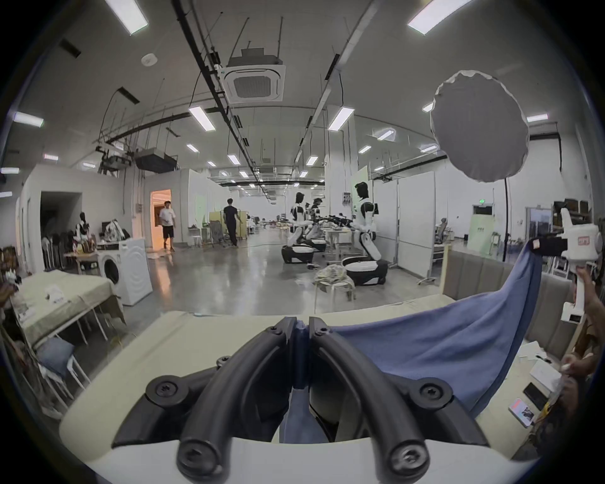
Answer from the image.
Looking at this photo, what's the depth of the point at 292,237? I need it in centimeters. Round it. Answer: roughly 397 centimeters
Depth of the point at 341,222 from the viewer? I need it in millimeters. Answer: roughly 2405 millimeters
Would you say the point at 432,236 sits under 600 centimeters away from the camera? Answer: yep
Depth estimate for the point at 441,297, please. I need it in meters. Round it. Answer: roughly 1.01 meters
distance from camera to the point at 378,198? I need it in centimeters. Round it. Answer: roughly 394 centimeters
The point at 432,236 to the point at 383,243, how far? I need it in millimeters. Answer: roughly 1496 millimeters
